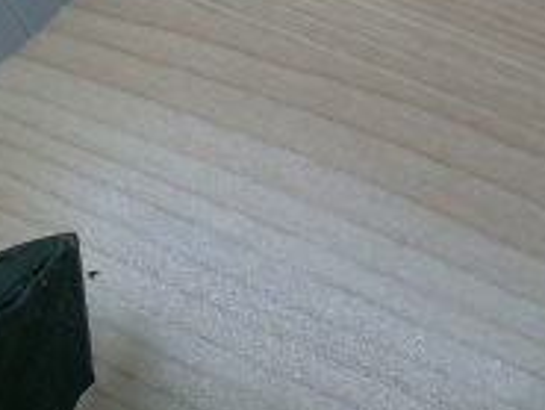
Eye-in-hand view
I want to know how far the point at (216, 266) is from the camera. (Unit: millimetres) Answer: 109 millimetres
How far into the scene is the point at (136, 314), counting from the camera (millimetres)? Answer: 107 millimetres
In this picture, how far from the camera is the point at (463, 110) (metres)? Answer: 0.117 metres
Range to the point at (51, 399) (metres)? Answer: 0.077 metres
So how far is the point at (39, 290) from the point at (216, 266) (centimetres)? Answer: 3.8 centimetres
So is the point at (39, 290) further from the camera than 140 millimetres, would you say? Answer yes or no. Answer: No
